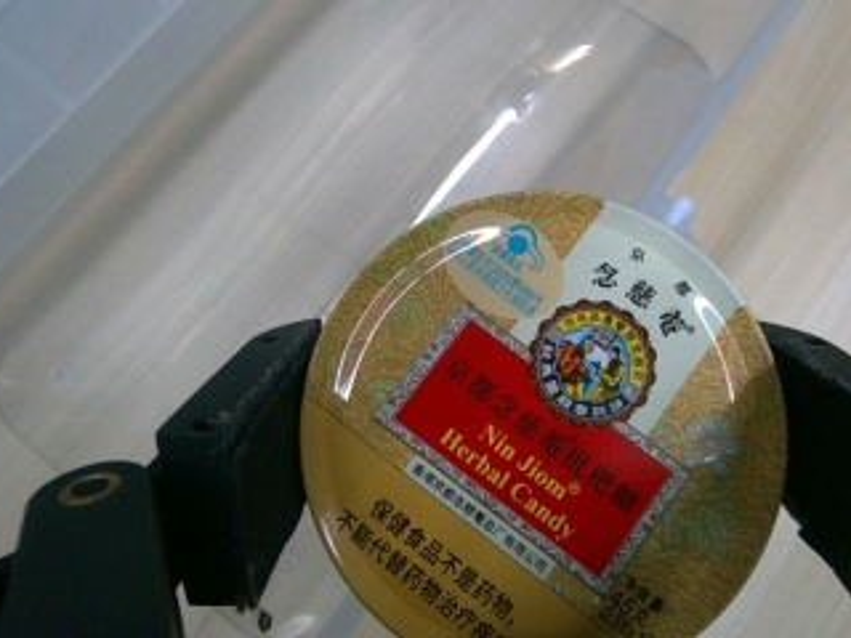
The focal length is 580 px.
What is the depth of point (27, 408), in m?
0.230
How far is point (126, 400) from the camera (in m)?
0.230
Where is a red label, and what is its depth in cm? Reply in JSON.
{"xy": [570, 474], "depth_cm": 7.9}
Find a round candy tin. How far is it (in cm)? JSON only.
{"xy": [546, 426], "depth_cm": 7.9}
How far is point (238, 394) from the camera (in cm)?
7.4
